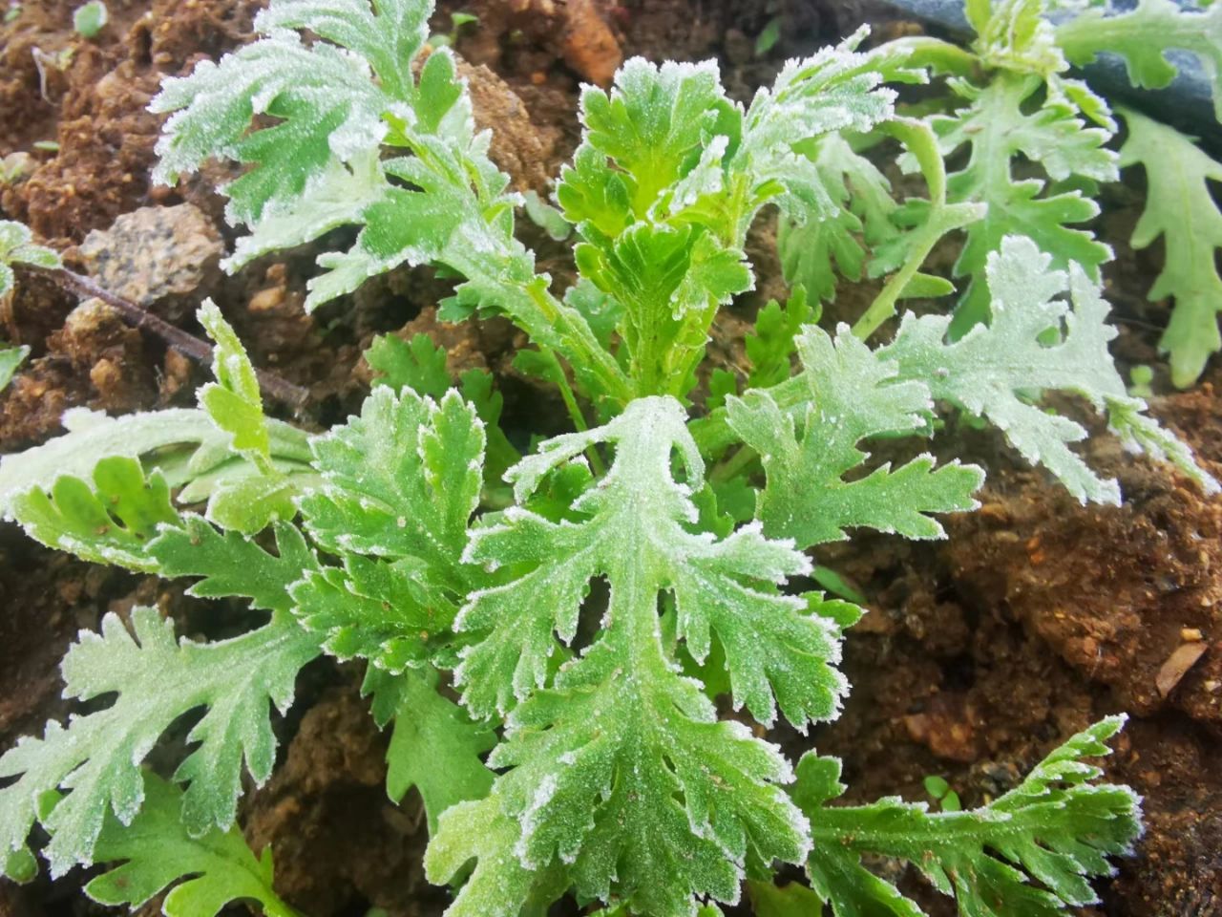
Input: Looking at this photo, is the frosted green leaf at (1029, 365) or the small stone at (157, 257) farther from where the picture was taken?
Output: small stone
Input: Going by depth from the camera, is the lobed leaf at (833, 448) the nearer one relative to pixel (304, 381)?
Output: Yes
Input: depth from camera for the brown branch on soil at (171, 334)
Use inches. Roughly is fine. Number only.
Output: 10
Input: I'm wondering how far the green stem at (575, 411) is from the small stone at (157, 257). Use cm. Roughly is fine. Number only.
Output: 9
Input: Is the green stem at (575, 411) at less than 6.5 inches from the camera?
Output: No
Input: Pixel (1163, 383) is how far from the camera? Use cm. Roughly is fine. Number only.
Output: 25
